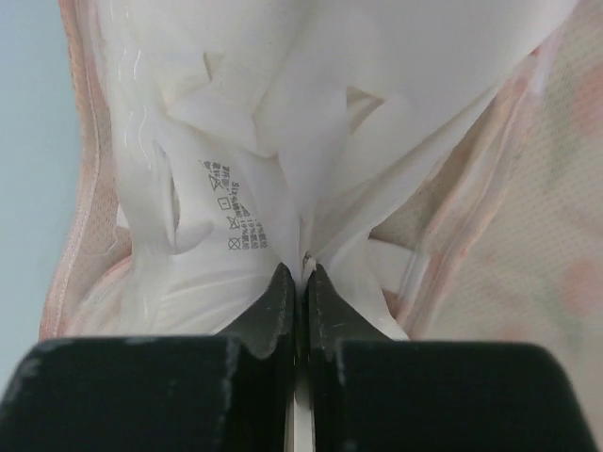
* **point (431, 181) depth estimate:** 15.8 cm.
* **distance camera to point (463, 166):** 15.4 cm.
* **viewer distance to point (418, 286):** 17.1 cm.
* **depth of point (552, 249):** 16.8 cm.
